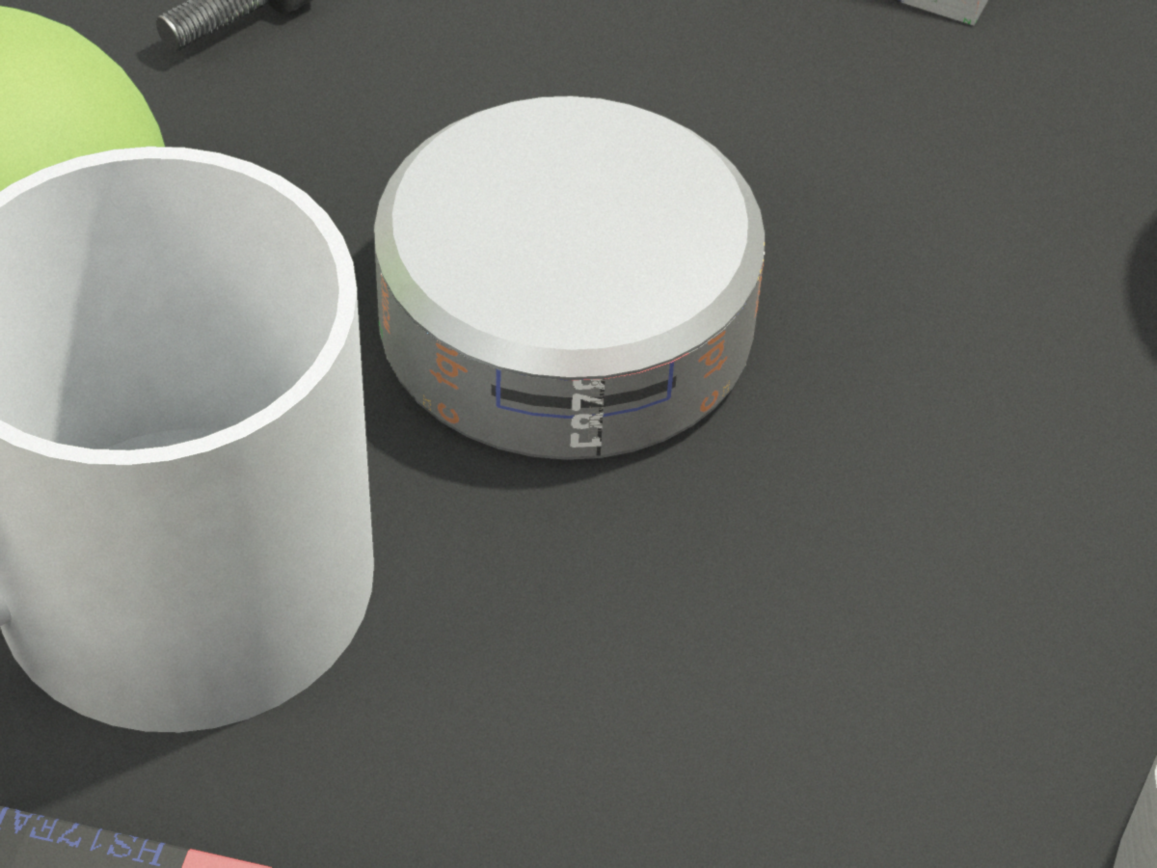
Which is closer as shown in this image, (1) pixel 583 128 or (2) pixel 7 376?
(2) pixel 7 376

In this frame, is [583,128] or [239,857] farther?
[583,128]

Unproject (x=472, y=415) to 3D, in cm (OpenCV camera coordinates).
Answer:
(-2.3, -0.4, 49.2)

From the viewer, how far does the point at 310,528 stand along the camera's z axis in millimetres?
427

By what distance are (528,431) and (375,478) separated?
0.116 ft

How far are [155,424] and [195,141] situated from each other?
0.096 m

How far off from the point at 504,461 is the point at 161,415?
74 mm

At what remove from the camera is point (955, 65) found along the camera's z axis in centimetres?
58.7

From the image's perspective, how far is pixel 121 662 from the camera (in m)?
0.436

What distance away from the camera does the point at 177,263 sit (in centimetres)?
45.9

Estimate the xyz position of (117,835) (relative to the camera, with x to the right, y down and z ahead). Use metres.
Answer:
(-0.079, 0.069, 0.397)

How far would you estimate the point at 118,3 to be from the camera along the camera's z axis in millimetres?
593

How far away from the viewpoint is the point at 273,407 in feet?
1.306

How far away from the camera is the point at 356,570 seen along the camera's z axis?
1.500ft

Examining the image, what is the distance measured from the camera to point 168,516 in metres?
0.402

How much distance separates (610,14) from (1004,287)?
131mm

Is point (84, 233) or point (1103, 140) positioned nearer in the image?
point (84, 233)
